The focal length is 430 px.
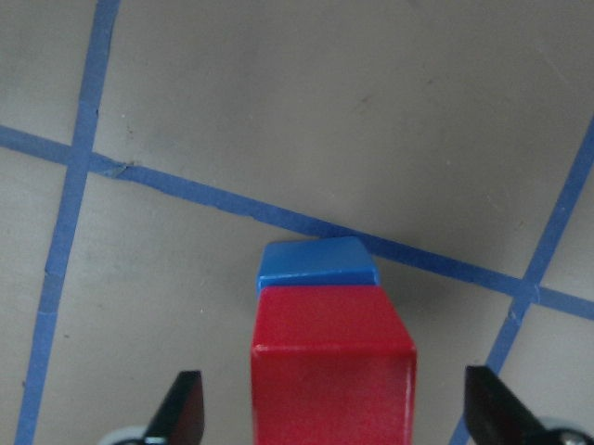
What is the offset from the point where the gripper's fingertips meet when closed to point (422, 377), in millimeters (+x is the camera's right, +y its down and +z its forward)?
(56, 28, 76)

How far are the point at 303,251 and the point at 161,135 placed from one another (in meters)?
0.09

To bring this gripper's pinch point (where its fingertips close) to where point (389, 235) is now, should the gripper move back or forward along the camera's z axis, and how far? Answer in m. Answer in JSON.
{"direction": "forward", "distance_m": 0.059}

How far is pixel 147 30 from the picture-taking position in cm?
19.6

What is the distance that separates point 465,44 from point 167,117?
14.3cm

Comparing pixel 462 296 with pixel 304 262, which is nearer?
pixel 304 262

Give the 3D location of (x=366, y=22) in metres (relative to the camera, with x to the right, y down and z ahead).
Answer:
(0.031, -0.092, 0.197)

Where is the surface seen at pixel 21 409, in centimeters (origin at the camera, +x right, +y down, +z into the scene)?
(-15.3, 10.4, 23.7)

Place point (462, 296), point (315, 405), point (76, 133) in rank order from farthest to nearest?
point (462, 296)
point (76, 133)
point (315, 405)

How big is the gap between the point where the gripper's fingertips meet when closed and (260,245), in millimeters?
81

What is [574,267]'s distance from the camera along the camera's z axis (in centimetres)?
22.4

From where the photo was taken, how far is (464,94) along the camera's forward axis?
20.4 centimetres

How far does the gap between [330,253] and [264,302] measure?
45 mm

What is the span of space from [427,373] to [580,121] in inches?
5.89

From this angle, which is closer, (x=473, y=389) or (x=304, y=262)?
(x=473, y=389)

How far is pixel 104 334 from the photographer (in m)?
0.23

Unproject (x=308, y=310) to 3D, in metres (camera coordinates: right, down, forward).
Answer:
(0.003, 0.031, 0.154)

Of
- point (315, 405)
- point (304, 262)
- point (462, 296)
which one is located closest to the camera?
point (315, 405)

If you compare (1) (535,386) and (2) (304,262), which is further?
(1) (535,386)

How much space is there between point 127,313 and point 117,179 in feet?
0.23

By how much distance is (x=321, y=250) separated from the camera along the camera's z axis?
19.8cm

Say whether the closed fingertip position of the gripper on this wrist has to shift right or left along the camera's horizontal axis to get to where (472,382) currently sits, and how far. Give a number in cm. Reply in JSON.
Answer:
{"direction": "right", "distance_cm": 4.4}

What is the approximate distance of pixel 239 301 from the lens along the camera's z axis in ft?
0.74

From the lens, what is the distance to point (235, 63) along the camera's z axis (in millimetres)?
200

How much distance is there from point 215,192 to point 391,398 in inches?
4.99

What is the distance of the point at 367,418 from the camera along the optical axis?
0.434ft

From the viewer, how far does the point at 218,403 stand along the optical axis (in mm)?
238
